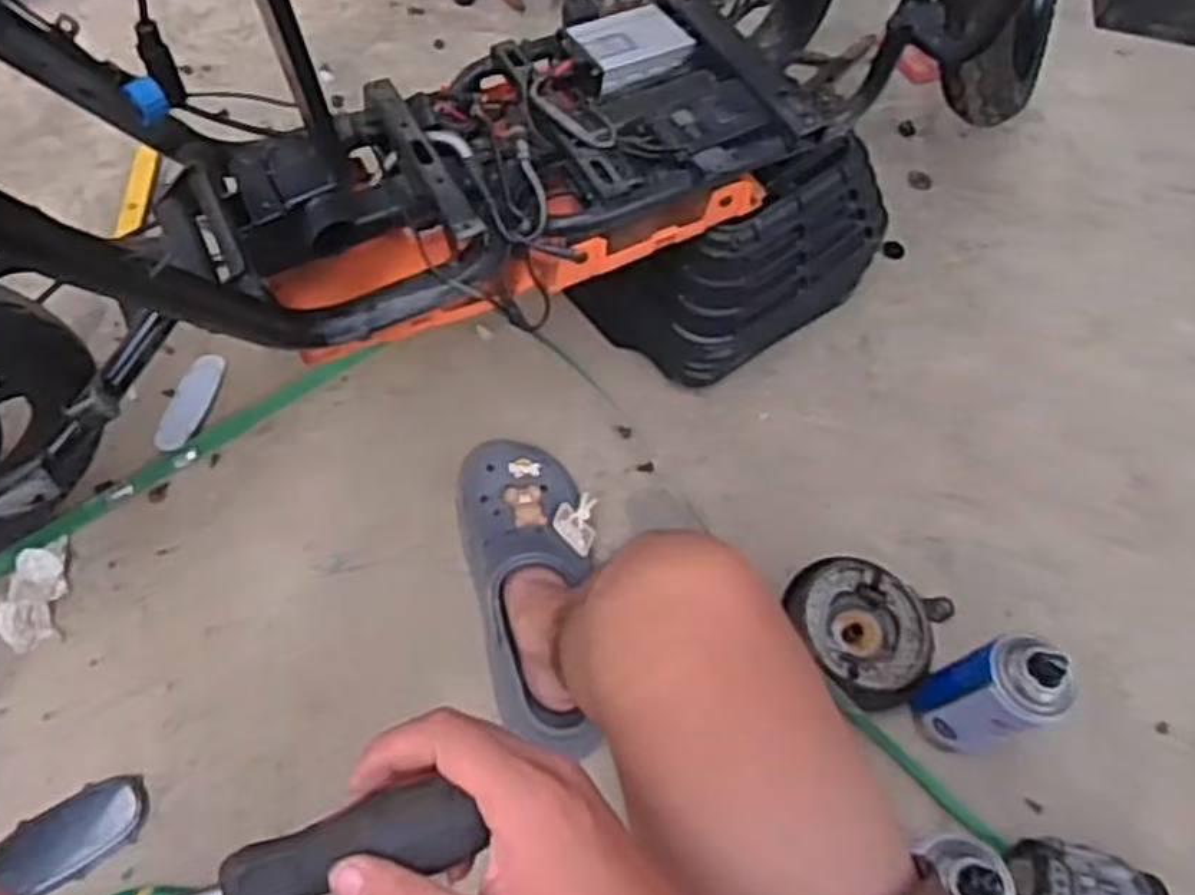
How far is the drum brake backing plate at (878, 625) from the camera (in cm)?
87.7
